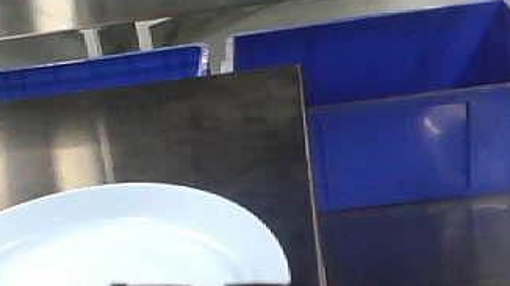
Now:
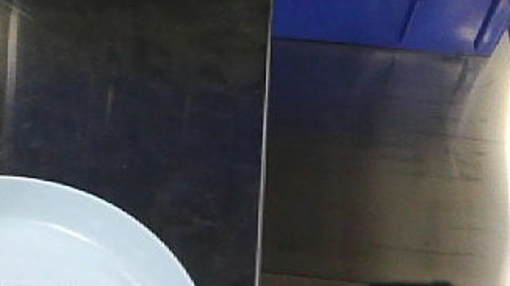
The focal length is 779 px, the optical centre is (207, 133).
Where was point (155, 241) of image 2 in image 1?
[219, 198]
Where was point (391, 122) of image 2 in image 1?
[481, 258]
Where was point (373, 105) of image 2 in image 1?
[458, 247]
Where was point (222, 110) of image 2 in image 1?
[269, 139]
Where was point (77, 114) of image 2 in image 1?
[149, 163]
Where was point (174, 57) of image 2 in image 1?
[224, 118]
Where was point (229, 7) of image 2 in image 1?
[264, 83]
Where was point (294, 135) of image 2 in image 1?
out of view
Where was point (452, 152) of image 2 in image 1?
out of view
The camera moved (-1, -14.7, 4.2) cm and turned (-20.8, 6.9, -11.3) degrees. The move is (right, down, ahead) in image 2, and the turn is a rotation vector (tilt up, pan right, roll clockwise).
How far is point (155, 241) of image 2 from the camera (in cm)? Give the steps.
Same point in image 1: (219, 198)
Lens distortion: small
Without the rotation = (219, 198) rotated by (20.8, -6.9, 11.3) degrees = (139, -98)
Shift in y = -98 - 241 = -339 px
Pixels from centre = -98 - 133 = -231 px
Depth = (focal length × move down - pixels from centre × move ahead) / shift = (779 × (-14.7) - (-231) × 4.2) / (-339) = (-11451.3 - (-970.2)) / (-339) = -10481.1 / (-339) = 30.9 cm
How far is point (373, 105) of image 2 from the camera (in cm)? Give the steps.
Same point in image 1: (458, 247)
Lens distortion: small
Without the rotation = (458, 247) rotated by (20.8, -6.9, 11.3) degrees = (360, 0)
Shift in y = 0 - 105 = -105 px
Pixels from centre = 0 - 133 = -133 px
Depth = (focal length × move down - pixels from centre × move ahead) / shift = (779 × (-14.7) - (-133) × 4.2) / (-105) = (-11451.3 - (-558.6)) / (-105) = -10892.7 / (-105) = 103.7 cm
